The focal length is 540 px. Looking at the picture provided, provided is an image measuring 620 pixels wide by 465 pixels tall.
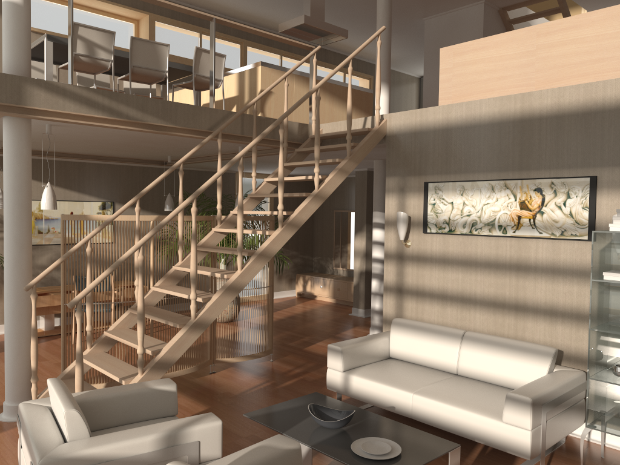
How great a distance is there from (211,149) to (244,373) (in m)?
2.93

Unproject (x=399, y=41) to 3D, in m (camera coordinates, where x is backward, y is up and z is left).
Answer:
(-10.67, 3.79, -1.79)

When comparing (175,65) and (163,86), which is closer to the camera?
(175,65)

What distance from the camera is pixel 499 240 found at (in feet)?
15.1

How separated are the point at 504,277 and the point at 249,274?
215 cm

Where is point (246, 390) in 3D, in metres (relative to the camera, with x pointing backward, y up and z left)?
(-5.08, -1.49, 0.60)

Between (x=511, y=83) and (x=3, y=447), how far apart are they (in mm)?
4922

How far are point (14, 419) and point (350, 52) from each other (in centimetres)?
949

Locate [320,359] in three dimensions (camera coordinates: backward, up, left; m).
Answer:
(-6.16, -1.46, -0.12)

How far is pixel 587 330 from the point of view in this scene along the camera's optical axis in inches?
161

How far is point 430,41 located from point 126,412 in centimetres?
814

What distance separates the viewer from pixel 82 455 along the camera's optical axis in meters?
2.48

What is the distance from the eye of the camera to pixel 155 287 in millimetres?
4705

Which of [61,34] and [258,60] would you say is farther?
[258,60]

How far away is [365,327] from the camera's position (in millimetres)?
7897

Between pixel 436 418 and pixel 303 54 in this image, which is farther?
pixel 303 54

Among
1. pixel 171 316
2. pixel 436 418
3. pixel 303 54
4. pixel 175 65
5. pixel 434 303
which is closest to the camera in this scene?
pixel 436 418

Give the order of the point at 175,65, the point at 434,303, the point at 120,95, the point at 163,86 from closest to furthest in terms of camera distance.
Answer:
the point at 120,95 → the point at 434,303 → the point at 175,65 → the point at 163,86

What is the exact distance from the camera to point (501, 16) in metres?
8.94

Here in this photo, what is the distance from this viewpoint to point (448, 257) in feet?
16.2

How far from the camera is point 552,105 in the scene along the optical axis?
425 centimetres

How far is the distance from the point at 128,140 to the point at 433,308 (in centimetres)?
382

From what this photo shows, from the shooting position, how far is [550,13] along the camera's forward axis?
860 cm
